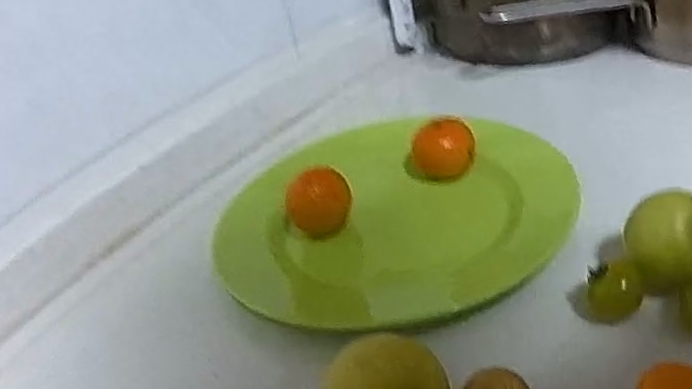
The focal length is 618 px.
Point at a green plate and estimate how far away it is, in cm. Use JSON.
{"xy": [414, 300], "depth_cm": 30.1}
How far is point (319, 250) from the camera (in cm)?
36.3
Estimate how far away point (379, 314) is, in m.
0.290
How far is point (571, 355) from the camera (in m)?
0.271
